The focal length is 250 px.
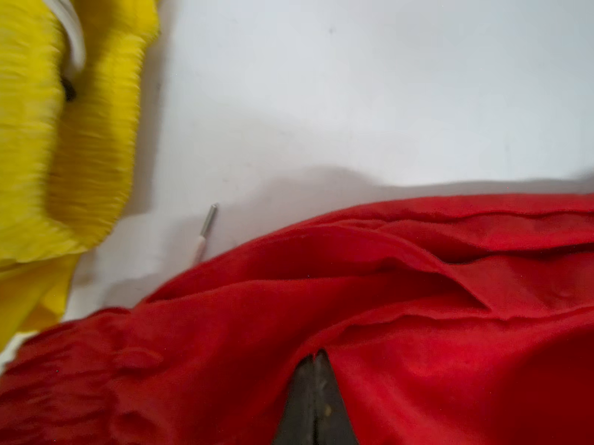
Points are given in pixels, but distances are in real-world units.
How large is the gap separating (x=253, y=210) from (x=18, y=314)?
4.10 inches

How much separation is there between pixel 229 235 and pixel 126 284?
5.7 centimetres

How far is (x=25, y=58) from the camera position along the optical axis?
0.113 meters

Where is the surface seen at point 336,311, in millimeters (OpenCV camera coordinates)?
(17, 35, 107)

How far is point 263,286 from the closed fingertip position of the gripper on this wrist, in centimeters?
3.1

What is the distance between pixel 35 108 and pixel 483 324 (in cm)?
21.4

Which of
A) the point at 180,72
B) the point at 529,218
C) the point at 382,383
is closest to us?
the point at 382,383

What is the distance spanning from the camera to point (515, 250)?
0.423ft

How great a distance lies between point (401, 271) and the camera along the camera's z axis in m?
0.120

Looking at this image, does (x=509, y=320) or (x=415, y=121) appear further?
(x=415, y=121)

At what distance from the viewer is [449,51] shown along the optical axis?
16.0cm

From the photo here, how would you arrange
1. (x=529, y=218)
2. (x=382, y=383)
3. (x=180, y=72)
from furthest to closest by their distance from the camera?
(x=180, y=72) → (x=529, y=218) → (x=382, y=383)

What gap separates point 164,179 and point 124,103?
3.9 cm

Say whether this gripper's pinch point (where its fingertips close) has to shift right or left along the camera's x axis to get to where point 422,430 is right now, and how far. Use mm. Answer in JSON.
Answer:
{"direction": "right", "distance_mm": 50}

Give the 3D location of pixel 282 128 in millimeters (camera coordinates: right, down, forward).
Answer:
(-8, -53, 151)

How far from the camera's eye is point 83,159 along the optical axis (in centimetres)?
12.8

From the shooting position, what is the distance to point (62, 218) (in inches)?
4.58

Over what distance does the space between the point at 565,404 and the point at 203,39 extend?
10.49 inches

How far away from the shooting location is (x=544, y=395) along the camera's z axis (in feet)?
0.376

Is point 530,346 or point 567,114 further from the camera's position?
point 567,114

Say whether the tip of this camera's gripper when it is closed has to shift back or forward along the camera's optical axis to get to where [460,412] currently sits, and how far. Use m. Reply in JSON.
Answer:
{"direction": "forward", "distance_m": 0.019}

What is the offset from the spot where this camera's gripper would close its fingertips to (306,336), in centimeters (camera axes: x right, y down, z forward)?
(-0.1, -0.7, 0.5)

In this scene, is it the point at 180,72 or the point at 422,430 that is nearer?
the point at 422,430

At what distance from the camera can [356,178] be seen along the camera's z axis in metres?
0.147

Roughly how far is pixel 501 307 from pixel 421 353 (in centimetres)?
4.1

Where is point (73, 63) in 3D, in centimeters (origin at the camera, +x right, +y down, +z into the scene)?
(-10.5, -7.0, 12.3)

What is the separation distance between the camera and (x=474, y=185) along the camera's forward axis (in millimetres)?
148
